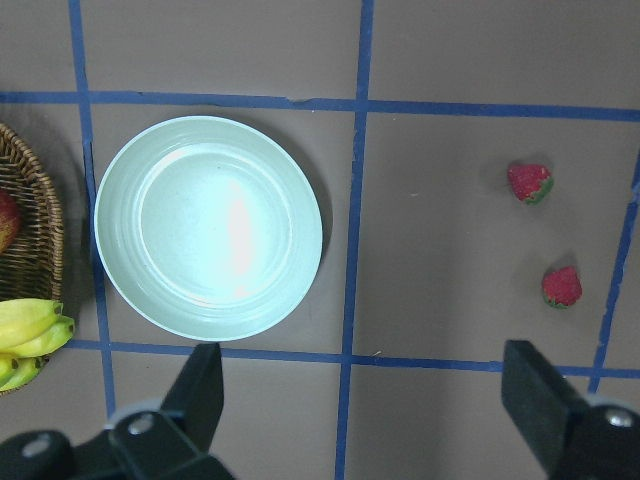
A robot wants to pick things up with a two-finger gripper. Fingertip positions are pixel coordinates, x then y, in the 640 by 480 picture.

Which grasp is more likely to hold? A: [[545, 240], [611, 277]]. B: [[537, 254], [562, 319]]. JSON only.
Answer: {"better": "B", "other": "misses"}

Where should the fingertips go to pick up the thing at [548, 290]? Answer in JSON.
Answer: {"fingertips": [[533, 307], [581, 260]]}

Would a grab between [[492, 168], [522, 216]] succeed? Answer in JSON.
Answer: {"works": false, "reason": "slips"}

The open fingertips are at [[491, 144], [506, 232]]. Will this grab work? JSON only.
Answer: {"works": false, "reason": "slips"}

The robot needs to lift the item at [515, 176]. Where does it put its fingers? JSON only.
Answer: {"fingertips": [[512, 210], [542, 151]]}

